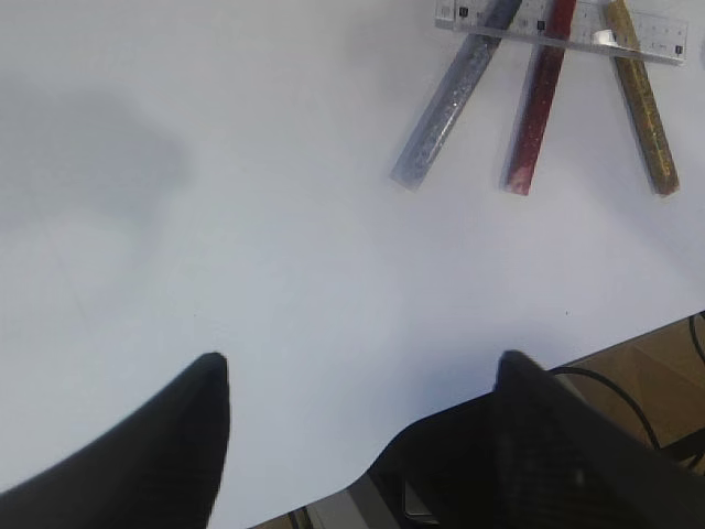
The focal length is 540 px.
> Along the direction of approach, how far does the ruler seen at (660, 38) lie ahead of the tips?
27 cm
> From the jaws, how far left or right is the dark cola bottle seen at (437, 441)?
no dark cola bottle visible
